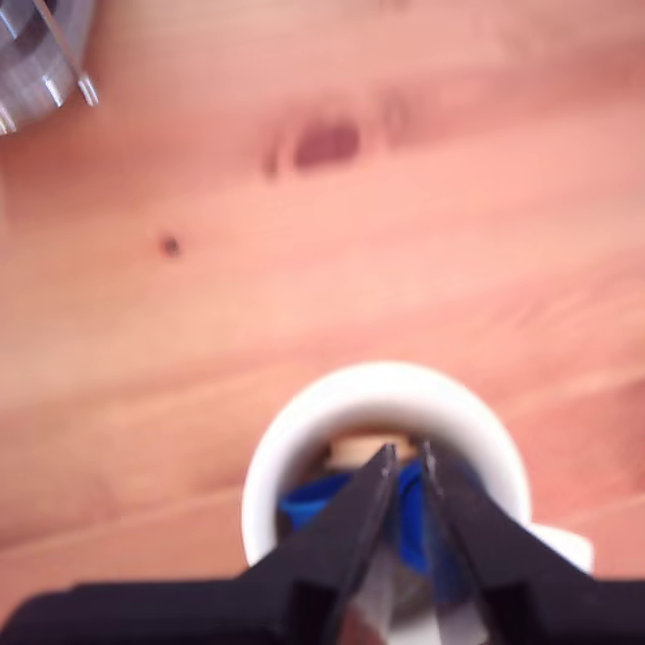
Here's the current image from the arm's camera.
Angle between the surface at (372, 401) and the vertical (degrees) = 12
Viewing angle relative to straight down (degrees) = 20
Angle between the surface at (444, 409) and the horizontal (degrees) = 68
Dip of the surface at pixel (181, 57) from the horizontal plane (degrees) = 0
